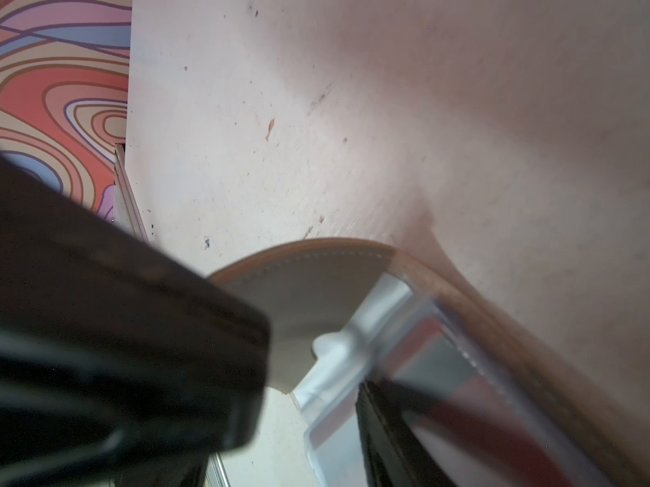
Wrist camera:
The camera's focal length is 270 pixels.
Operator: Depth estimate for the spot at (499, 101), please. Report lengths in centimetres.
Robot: 7.6 centimetres
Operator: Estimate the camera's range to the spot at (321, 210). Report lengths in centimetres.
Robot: 12.0 centimetres
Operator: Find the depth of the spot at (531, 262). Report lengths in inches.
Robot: 2.9 inches
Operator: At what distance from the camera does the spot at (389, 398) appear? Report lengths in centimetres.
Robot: 9.1 centimetres
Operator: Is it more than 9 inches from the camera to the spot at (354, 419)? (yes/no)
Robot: no
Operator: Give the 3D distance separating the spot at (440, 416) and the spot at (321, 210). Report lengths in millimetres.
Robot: 78 millimetres
